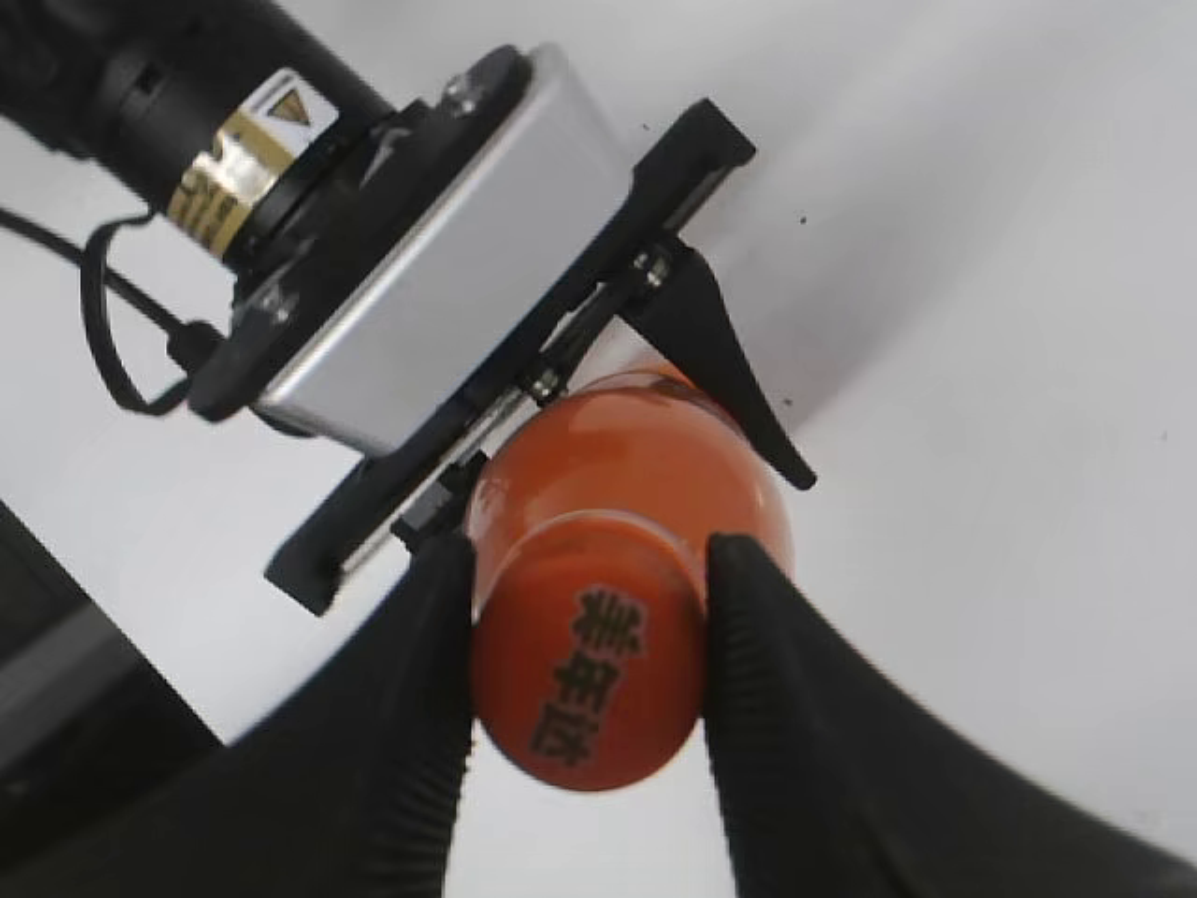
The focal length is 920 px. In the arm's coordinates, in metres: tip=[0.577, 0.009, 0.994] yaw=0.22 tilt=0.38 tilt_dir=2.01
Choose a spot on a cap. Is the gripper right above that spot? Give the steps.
Cap: pixel (590, 653)
Spot straight below the gripper: (593, 607)
Error right in the picture ~ 0.001 m
Error up in the picture ~ 0.000 m
Picture right, in the arm's axes = (cos(yaw), sin(yaw)) = (cos(0.22), sin(0.22)) = (0.976, 0.218)
Picture up, in the arm's axes = (-sin(yaw), cos(yaw)) = (-0.218, 0.976)
Move = error right * picture right + error up * picture up = 0.001 * (0.976, 0.218) + 0.000 * (-0.218, 0.976) = (0.001, 0.000) m
Target = tip + move = (0.577, 0.009) + (0.001, 0.000) = (0.578, 0.009) m
Length of the move = sqrt(0.001**2 + 0.000**2) = 0.001 m
Lined up (within 0.02 m)? 0.001 < 0.02, so yes
